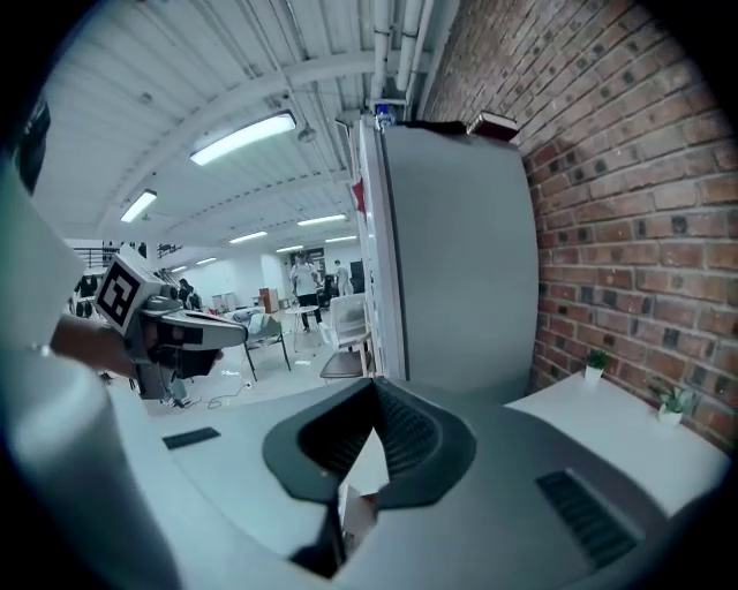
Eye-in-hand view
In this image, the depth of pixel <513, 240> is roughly 17.4 in.
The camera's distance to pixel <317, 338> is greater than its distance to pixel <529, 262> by 103.4 in.
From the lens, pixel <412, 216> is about 16.8 in away.
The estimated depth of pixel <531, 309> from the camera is 18.7 in.
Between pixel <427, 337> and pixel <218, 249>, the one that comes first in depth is pixel <427, 337>.
